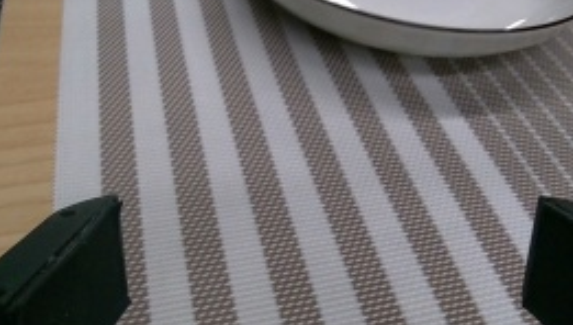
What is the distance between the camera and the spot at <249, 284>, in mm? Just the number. 135
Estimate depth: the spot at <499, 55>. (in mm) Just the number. 217
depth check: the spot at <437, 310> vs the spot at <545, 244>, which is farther spot at <437, 310>
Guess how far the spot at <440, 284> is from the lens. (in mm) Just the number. 140
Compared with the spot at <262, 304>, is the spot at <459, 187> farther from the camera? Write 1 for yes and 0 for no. 1
